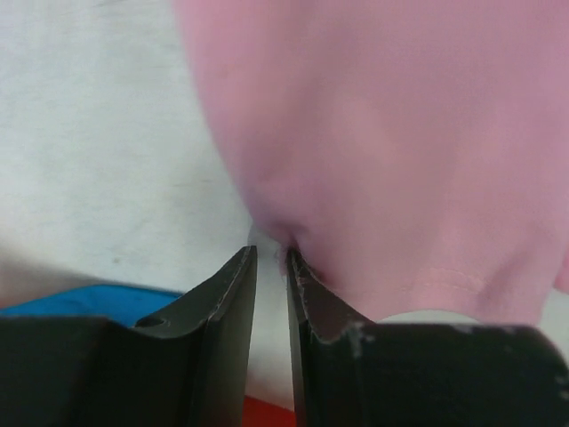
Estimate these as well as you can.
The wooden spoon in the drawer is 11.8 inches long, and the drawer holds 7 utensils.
depth from camera for the pink t-shirt at (399, 133)
Answer: Approx. 11.6 centimeters.
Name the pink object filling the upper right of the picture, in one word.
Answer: Cloth
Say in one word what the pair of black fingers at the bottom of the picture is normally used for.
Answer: Grasping
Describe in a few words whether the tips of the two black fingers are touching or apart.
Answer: Slightly apart
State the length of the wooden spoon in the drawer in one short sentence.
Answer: The wooden spoon is 11.8 inches long.
